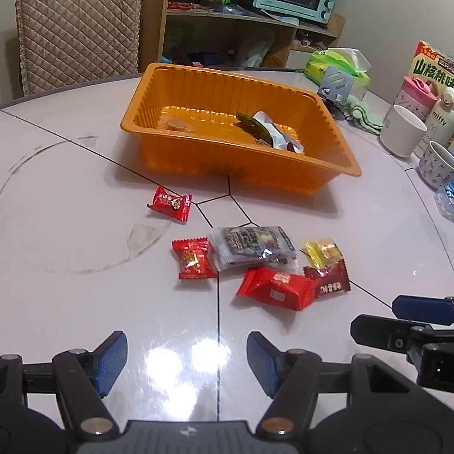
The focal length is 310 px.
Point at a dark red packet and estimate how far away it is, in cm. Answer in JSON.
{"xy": [175, 206], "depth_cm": 31.0}
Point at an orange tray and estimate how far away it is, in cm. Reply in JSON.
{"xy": [206, 97], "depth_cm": 43.6}
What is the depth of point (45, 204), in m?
0.311
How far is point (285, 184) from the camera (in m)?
0.363
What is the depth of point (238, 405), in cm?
22.5
